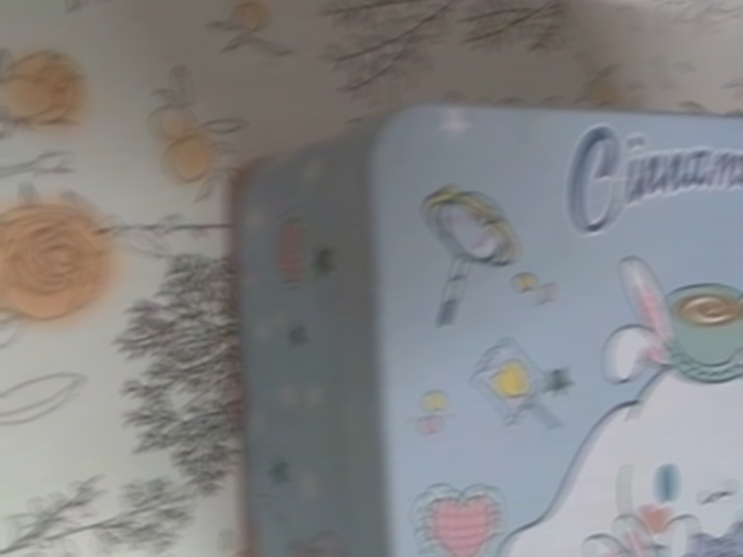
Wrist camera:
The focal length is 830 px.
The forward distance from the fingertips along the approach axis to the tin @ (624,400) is 7.0 cm.
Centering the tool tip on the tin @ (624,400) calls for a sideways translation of 5.1 cm right.
